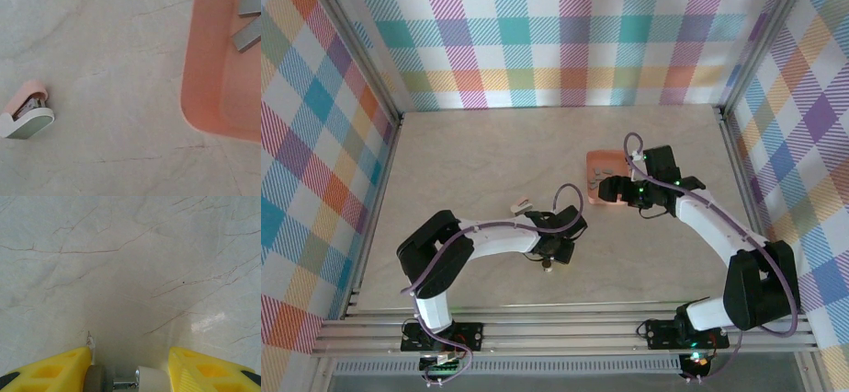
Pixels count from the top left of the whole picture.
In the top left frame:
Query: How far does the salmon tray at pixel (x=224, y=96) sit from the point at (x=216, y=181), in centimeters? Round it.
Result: Roughly 6 cm in a straight line.
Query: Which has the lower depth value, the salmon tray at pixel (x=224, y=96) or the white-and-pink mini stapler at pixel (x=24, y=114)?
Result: The salmon tray is closer.
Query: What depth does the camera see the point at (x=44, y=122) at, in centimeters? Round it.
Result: The camera is 33 cm from the point at (x=44, y=122).
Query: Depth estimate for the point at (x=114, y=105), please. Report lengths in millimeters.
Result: 285 mm, roughly.
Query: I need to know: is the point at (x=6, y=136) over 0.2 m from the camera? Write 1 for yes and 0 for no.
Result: 1
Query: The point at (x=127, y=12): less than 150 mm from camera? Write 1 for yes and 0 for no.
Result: 0
